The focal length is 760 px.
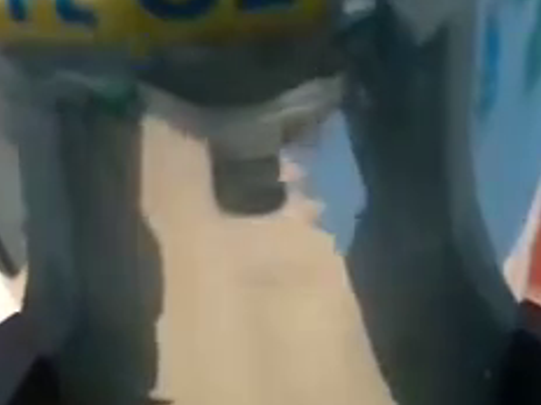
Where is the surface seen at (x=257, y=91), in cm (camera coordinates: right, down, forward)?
(-0.1, -0.8, 5.3)

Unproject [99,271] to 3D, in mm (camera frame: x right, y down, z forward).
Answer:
(-15, 6, 65)

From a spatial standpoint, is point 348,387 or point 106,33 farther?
point 348,387

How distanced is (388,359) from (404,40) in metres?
0.03

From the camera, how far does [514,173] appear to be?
67 mm

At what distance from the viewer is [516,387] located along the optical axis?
0.300 feet

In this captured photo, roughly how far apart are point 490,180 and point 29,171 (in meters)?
0.04

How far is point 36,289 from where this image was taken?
7.1 centimetres

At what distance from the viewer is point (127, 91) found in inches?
2.07

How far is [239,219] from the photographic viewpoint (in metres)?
0.06

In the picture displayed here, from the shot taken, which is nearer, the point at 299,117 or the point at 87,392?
the point at 299,117

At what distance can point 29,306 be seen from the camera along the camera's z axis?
7.5cm

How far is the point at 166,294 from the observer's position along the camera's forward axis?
6.5 centimetres

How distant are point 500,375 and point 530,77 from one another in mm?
43

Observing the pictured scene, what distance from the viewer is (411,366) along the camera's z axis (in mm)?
75

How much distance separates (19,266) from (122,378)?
1.5 cm

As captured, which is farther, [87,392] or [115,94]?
[87,392]

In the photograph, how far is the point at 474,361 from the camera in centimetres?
8.2

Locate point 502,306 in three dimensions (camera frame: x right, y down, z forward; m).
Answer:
(0.024, 0.011, 0.080)

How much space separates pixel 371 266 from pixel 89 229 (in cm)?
2.4

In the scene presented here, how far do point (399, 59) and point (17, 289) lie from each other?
0.04m
